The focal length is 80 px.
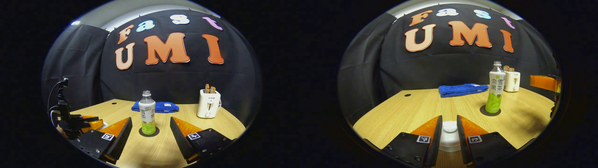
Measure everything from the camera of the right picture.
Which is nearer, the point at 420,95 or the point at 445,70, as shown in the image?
the point at 420,95

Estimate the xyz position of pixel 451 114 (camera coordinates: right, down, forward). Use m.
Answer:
(0.003, 0.149, 0.315)

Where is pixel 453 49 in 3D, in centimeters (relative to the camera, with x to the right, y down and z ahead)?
(2.9, -36.5, 59.9)

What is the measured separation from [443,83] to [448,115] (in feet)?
1.45

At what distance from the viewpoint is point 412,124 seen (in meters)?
0.23

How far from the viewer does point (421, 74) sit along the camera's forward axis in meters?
0.68

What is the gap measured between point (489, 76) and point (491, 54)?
0.52 m

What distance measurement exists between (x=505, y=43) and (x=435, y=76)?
855mm

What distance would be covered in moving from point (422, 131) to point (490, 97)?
272mm

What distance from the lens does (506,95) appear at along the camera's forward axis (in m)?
0.43

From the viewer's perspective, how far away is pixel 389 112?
10.94 inches

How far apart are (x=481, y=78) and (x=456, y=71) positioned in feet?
0.85

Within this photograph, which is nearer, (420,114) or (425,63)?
(420,114)

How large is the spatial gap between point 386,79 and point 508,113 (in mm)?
1069

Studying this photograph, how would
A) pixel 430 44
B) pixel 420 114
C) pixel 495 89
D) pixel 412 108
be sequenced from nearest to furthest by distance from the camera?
pixel 495 89
pixel 420 114
pixel 412 108
pixel 430 44

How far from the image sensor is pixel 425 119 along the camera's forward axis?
274 mm

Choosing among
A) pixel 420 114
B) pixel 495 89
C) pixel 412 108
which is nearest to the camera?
pixel 495 89

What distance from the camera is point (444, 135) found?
91 mm

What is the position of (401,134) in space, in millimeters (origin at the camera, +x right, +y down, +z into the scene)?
(-65, 72, 62)

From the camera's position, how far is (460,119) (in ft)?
0.42

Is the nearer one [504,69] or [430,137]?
[430,137]

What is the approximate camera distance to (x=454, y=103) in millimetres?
437

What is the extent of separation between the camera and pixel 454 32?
1.759ft
